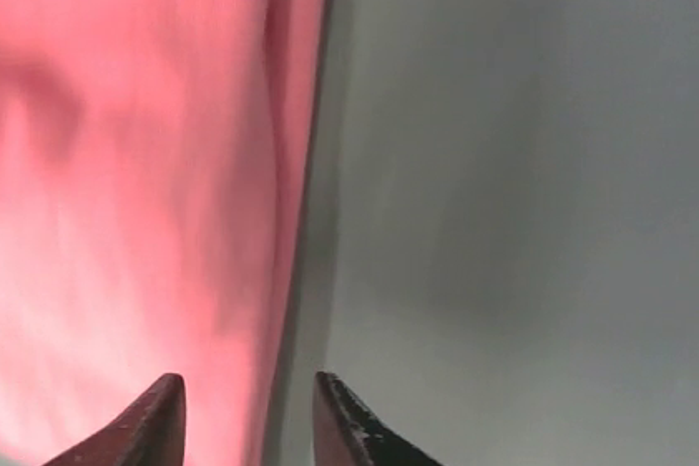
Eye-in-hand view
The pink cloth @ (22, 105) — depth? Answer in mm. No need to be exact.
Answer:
162 mm
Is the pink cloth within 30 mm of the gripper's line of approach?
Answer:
no
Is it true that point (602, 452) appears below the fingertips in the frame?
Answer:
yes
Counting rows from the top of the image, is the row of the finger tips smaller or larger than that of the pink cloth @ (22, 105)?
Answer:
larger
